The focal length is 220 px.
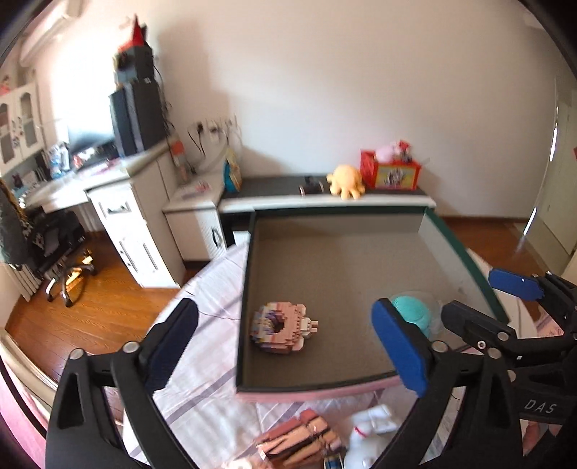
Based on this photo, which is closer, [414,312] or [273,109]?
[414,312]

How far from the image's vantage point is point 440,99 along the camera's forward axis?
3.137 ft

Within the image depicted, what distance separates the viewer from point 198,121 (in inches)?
42.27

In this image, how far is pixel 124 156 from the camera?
83.4 centimetres

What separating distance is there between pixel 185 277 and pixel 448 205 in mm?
2014

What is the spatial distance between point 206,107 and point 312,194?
0.767m

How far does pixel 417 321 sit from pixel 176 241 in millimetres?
1185

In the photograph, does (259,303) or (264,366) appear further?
(259,303)

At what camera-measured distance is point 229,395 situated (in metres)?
0.160

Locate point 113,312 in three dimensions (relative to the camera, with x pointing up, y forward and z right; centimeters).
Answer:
(-44.8, 97.4, -101.0)

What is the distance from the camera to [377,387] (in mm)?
142

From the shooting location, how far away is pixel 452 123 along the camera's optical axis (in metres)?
1.047

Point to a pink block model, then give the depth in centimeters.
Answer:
[283,328], 19.0 centimeters

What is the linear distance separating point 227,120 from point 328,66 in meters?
0.636

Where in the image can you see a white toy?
[371,431]

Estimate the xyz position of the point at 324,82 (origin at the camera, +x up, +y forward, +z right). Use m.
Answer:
(0.837, 0.969, 0.222)

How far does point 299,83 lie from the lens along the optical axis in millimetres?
975

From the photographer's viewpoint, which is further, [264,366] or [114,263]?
[114,263]

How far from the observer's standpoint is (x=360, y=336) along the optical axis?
20.1cm
